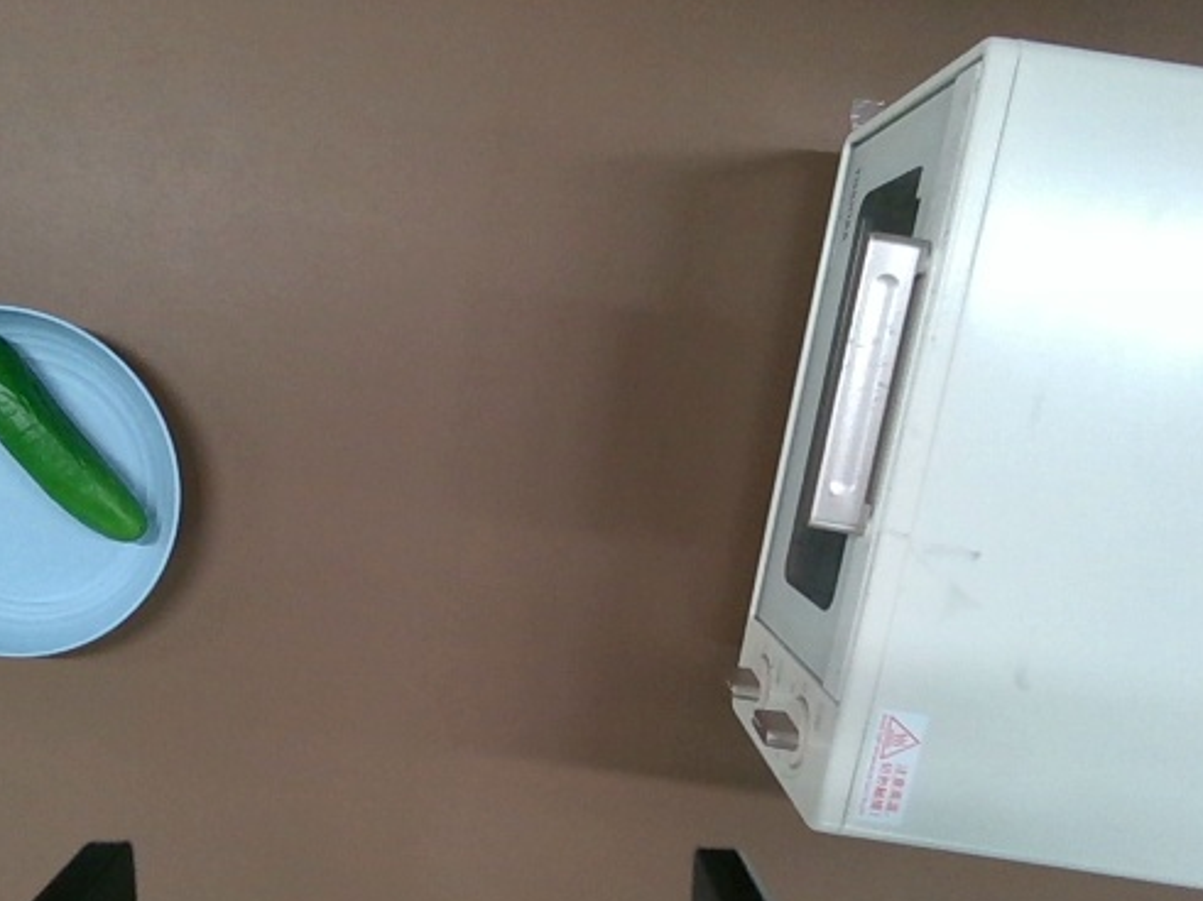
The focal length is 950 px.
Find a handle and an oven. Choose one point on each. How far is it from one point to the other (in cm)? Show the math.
Handle: at (866, 385), depth ≈ 42.1 cm
Oven: at (1093, 451), depth ≈ 40.8 cm
Gap across the image ≈ 10.0 cm
Depth gap = 42.1 − 40.8 = 1.3 cm
Total distance = √(gap across the image² + depth gap²) = √(10.0² + 1.3²) = 10.1 cm
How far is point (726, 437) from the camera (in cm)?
61.7
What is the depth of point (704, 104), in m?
0.583
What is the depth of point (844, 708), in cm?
43.1
